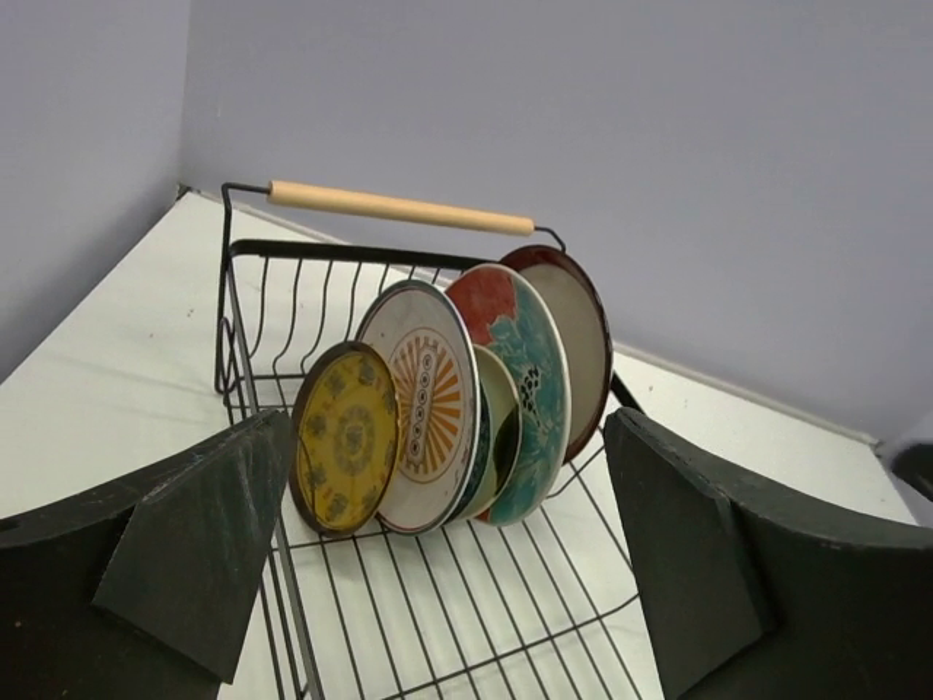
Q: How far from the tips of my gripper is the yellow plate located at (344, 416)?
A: 319 millimetres
